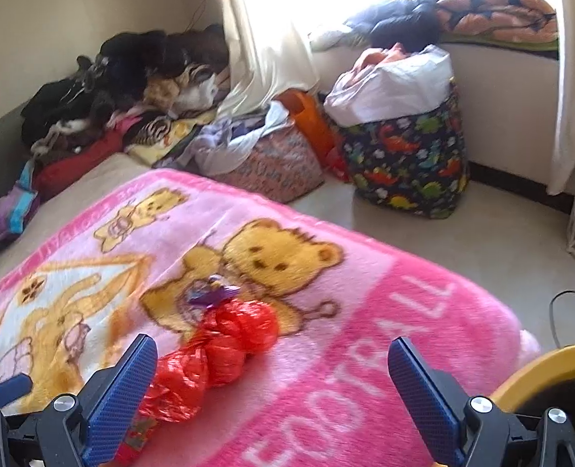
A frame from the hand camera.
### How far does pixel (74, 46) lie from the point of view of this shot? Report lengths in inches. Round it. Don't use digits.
sixty-one inches

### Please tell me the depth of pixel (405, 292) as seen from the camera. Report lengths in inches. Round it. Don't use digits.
eleven inches

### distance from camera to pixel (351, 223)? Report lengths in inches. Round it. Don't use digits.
forty-eight inches

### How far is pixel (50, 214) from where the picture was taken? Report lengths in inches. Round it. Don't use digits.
thirty-seven inches

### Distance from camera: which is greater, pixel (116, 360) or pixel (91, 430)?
pixel (116, 360)

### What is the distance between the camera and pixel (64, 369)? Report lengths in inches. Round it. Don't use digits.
ten inches

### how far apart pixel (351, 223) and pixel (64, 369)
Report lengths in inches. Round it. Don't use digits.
forty-four inches

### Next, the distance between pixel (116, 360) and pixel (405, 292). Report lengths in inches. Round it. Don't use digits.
twelve inches

